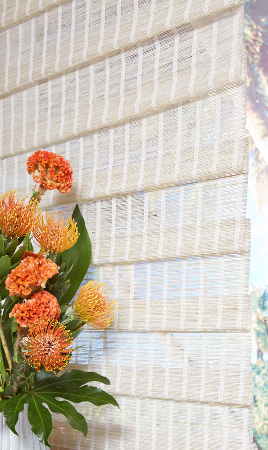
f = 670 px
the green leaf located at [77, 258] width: 0.06m.
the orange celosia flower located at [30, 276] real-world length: 0.09m.
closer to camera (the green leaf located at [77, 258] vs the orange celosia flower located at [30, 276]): The orange celosia flower.
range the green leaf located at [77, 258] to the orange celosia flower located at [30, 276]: 0.24m.
